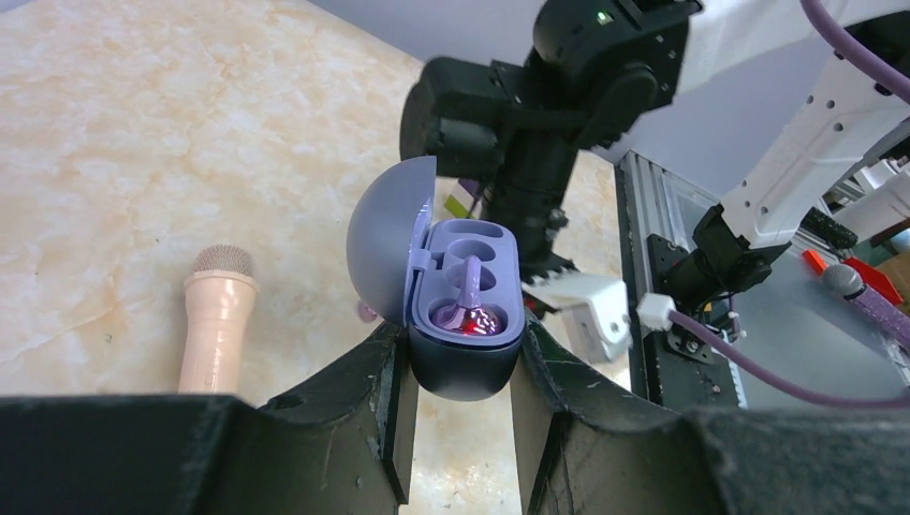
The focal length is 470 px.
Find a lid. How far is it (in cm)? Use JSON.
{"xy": [393, 211], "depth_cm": 12.0}
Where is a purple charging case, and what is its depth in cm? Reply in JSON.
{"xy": [409, 252], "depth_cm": 11.6}
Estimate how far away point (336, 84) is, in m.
0.584
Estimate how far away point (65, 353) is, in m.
0.294
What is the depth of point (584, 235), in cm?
61.4
